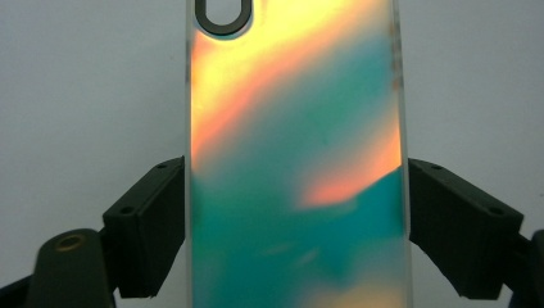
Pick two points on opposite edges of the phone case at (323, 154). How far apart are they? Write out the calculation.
Actual size: about 6.3 cm
Endpoints: (189, 154), (404, 154)
Apparent size = 404 - 189 = 215 px
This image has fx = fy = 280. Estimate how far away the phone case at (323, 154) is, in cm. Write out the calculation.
Depth = focal length * actual size / apparent size = 280 * 6.3 / 215 = 8.2 cm
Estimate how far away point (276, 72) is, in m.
0.082
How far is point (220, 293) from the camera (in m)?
0.077
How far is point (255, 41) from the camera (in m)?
0.083
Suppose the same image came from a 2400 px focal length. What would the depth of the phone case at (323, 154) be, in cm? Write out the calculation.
Depth = focal length * actual size / apparent size = 2400 * 6.3 / 215 = 70.3 cm
